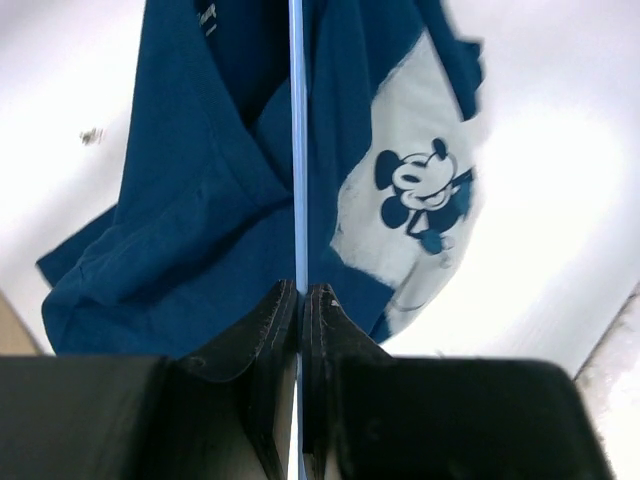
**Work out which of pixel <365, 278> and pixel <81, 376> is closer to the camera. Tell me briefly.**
Measured from the camera, the closer of pixel <365, 278> and pixel <81, 376> is pixel <81, 376>.

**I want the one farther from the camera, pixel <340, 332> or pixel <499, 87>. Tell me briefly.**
Of pixel <340, 332> and pixel <499, 87>, the one sitting further away is pixel <499, 87>.

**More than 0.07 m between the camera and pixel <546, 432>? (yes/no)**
No

